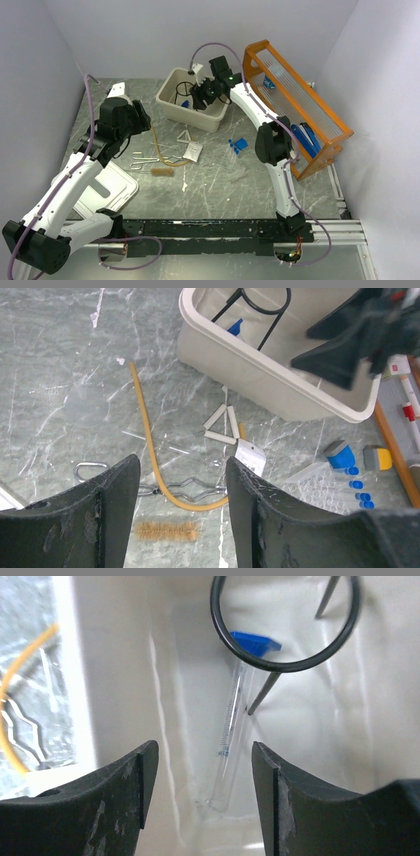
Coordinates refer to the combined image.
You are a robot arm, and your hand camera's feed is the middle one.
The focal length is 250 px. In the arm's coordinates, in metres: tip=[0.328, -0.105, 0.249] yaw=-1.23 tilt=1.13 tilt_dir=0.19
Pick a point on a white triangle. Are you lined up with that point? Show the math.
White triangle: pixel (220, 427)
Spot straight below the gripper: (139, 475)
Offset right in the image ≈ 0.131 m
Offset up in the image ≈ 0.081 m
Image right, in the arm's axes = (cos(yaw), sin(yaw)) = (cos(-1.23), sin(-1.23)) = (0.334, -0.942)
Image up, in the arm's axes = (-sin(yaw), cos(yaw)) = (0.942, 0.334)
Move = offset right × image right + offset up × image up = 0.131 × (0.334, -0.942) + 0.081 × (0.942, 0.334) = (0.120, -0.096) m
New position = tip + move = (0.328, -0.105) + (0.120, -0.096) = (0.448, -0.201) m
Length of the move = √(0.120² + (-0.096)²) = 0.154 m
Lined up (within 0.02 m)? 0.154 ≥ 0.02, so no
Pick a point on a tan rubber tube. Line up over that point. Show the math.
Tan rubber tube: pixel (149, 442)
Spot straight below the gripper: (139, 475)
Offset right in the image ≈ 0.012 m
Offset up in the image ≈ 0.047 m
Image right, in the arm's axes = (cos(yaw), sin(yaw)) = (cos(-1.23), sin(-1.23)) = (0.334, -0.942)
Image up, in the arm's axes = (-sin(yaw), cos(yaw)) = (0.942, 0.334)
Move = offset right × image right + offset up × image up = 0.012 × (0.334, -0.942) + 0.047 × (0.942, 0.334) = (0.048, 0.004) m
New position = tip + move = (0.328, -0.105) + (0.048, 0.004) = (0.376, -0.101) m
Length of the move = √(0.048² + 0.004²) = 0.048 m
Lined up to begin with (within 0.02 m)? 0.048 ≥ 0.02, so no
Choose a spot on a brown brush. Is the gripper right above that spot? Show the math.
Brown brush: pixel (168, 530)
Spot straight below the gripper: (139, 475)
Offset right in the image ≈ 0.044 m
Offset up in the image ≈ -0.077 m
Image right, in the arm's axes = (cos(yaw), sin(yaw)) = (cos(-1.23), sin(-1.23)) = (0.334, -0.942)
Image up, in the arm's axes = (-sin(yaw), cos(yaw)) = (0.942, 0.334)
Move = offset right × image right + offset up × image up = 0.044 × (0.334, -0.942) + (-0.077) × (0.942, 0.334) = (-0.058, -0.067) m
New position = tip + move = (0.328, -0.105) + (-0.058, -0.067) = (0.270, -0.172) m
Length of the move = √((-0.058)² + (-0.067)²) = 0.089 m
Lined up (within 0.02 m)? 0.089 ≥ 0.02, so no
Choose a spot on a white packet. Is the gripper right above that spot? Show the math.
White packet: pixel (250, 456)
Spot straight below the gripper: (139, 475)
Offset right in the image ≈ 0.176 m
Offset up in the image ≈ 0.033 m
Image right, in the arm's axes = (cos(yaw), sin(yaw)) = (cos(-1.23), sin(-1.23)) = (0.334, -0.942)
Image up, in the arm's axes = (-sin(yaw), cos(yaw)) = (0.942, 0.334)
Move = offset right × image right + offset up × image up = 0.176 × (0.334, -0.942) + 0.033 × (0.942, 0.334) = (0.090, -0.155) m
New position = tip + move = (0.328, -0.105) + (0.090, -0.155) = (0.418, -0.260) m
Length of the move = √(0.090² + (-0.155)²) = 0.179 m
Lined up (within 0.02 m)? 0.179 ≥ 0.02, so no
